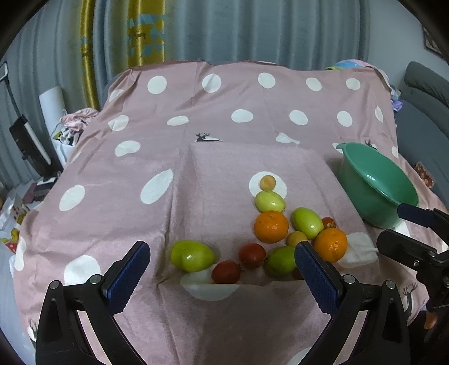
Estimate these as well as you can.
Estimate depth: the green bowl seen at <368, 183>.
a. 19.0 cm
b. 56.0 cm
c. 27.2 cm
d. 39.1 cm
a

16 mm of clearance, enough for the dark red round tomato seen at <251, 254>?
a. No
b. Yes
a

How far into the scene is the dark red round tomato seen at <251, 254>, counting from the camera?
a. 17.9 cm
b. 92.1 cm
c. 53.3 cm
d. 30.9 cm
a

